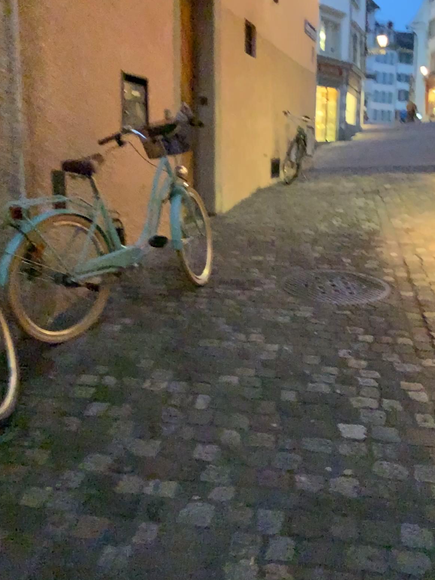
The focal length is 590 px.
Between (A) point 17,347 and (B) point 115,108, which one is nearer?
(A) point 17,347

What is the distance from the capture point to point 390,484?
1.88 meters

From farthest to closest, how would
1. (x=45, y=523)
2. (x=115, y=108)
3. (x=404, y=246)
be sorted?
(x=404, y=246), (x=115, y=108), (x=45, y=523)

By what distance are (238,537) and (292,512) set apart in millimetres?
188

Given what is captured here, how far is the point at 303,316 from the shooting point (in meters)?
3.19

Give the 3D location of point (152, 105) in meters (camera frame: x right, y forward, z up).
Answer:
(-0.51, 4.55, 1.43)

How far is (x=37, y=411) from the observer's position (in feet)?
7.54

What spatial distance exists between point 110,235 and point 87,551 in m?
1.83

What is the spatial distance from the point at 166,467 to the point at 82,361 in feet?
2.97

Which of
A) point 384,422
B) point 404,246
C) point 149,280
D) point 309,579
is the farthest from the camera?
point 404,246

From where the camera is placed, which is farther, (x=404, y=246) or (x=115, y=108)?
(x=404, y=246)

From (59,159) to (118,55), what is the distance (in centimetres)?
106

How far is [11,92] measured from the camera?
9.15 feet

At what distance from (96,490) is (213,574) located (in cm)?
50

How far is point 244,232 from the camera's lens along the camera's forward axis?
15.9 feet

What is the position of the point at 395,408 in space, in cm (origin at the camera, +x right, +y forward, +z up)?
(69, 231, -46)

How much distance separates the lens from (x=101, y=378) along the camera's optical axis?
2544mm

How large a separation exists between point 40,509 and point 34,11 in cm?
237

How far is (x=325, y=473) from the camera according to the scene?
194cm

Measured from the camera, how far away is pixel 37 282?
121 inches

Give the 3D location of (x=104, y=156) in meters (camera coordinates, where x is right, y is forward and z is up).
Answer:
(-0.74, 3.82, 0.87)

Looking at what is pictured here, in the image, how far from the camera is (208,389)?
2.45m

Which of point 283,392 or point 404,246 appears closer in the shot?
point 283,392
